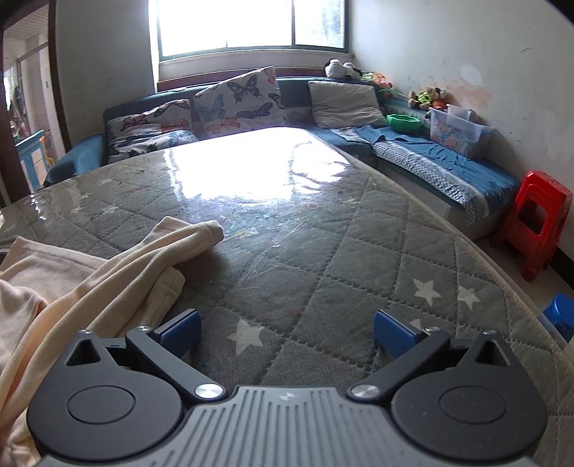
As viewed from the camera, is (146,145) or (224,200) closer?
(224,200)

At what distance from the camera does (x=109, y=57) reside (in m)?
1.186

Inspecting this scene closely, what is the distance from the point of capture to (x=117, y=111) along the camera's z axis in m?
1.400

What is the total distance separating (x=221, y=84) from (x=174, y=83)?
64.2 centimetres

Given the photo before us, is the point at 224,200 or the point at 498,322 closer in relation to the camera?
the point at 498,322

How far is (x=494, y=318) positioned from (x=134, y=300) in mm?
239

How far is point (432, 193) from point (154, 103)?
6.081ft

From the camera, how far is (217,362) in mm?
128

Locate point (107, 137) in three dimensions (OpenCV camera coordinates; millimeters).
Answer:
(-1238, -766, 1380)

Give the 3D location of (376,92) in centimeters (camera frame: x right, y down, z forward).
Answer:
(75.7, -135.6, 191.2)

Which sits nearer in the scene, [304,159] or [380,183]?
[380,183]

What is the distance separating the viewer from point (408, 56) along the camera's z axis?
5.526ft

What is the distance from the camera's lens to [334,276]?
0.589 feet

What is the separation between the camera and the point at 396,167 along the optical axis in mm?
1397

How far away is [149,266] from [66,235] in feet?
0.650

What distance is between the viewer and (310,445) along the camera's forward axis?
4.2cm

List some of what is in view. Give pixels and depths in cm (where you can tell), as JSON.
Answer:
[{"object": "red stool", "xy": [535, 223]}, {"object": "cream garment", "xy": [90, 273], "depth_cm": 17.1}]

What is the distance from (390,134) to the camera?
5.269 ft
